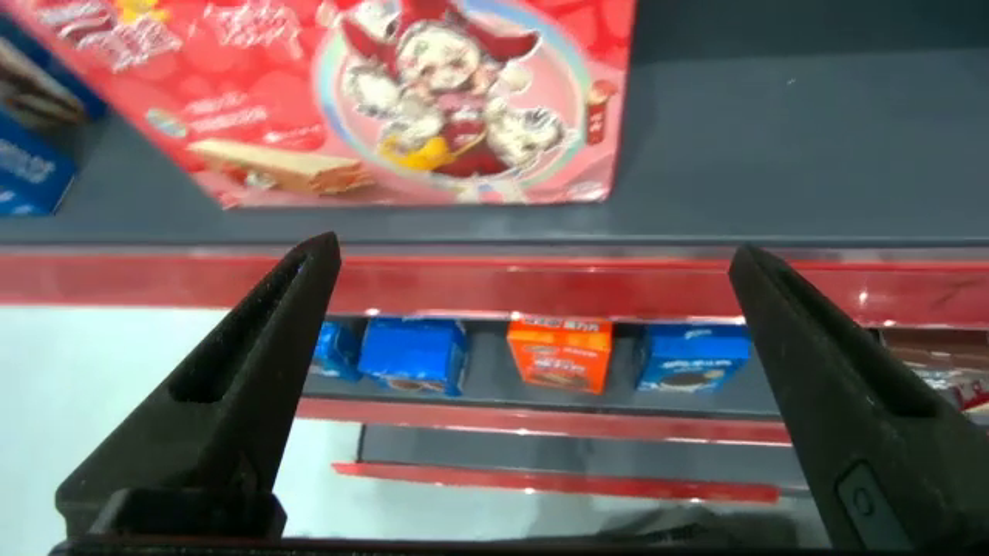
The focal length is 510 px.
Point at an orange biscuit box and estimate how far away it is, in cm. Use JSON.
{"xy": [561, 346], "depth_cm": 50.9}
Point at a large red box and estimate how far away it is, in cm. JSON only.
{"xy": [337, 101], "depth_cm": 20.7}
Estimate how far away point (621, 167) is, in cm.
27.7
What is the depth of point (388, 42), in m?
0.180
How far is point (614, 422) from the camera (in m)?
0.654
